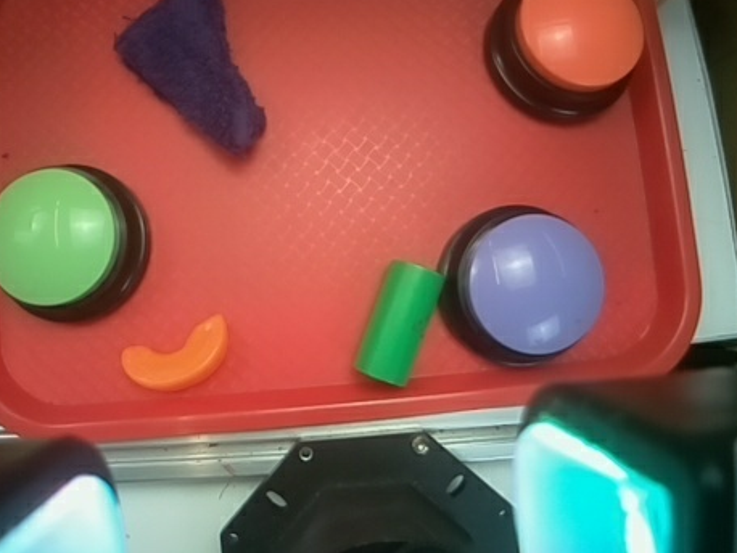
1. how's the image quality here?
A bit soft, with some glare
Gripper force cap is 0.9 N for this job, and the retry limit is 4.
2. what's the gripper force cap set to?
The gripper force cap is 0.9 N.
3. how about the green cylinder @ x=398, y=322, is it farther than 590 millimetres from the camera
No
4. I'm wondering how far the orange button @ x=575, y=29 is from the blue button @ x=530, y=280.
That's roughly 140 millimetres.
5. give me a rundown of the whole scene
A red tray holds three domed buttons with dark bases: one orange, one light green and one bluish purple. A dark purple cloth, a green cylinder and an orange crescent-shaped piece are also on the tray. Black gripper hardware with bright teal and pale surfaces shows along the bottom edge.
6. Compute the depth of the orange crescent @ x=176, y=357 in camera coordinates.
Roughly 275 millimetres from the viewpoint.
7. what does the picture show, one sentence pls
A top-down view of a red tray with three colored dome buttons, a purple cloth, a green cylinder and an orange crescent, with part of a gripper at the bottom.
